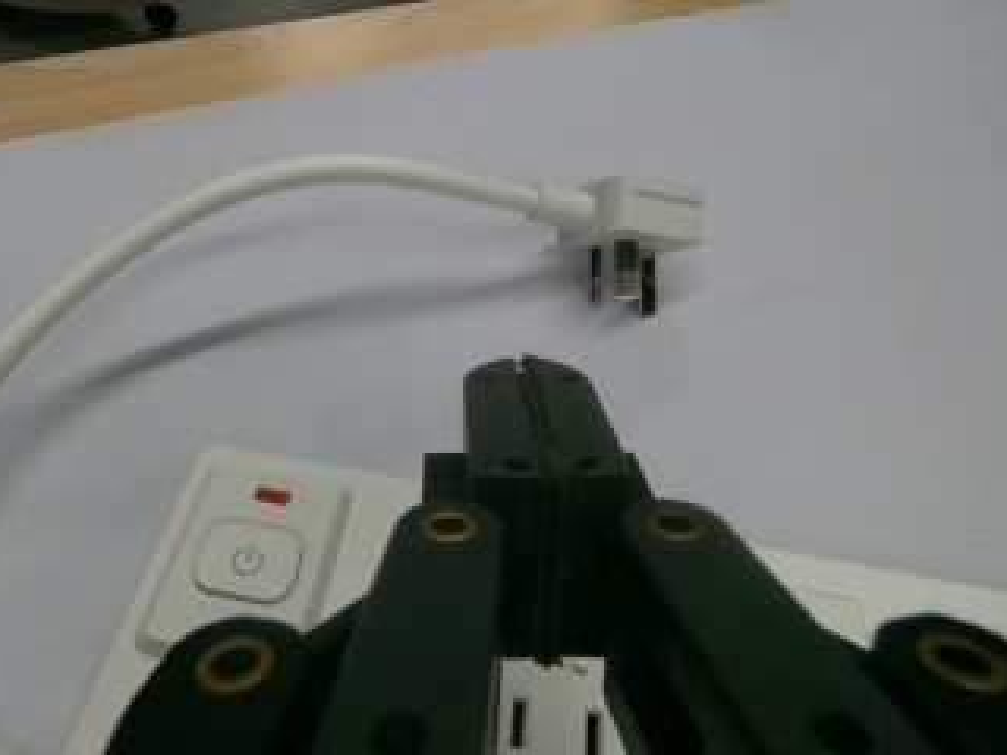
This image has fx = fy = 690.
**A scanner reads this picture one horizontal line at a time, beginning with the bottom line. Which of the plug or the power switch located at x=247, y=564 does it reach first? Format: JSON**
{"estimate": "the power switch"}

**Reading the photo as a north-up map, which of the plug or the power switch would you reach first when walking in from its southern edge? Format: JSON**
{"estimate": "the power switch"}

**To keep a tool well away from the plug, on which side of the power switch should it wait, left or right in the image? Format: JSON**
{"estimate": "left"}

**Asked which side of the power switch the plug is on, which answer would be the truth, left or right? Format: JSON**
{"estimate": "right"}

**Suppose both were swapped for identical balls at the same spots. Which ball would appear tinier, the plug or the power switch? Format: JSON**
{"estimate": "the plug"}

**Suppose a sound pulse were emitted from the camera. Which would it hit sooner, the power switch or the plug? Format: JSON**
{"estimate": "the power switch"}

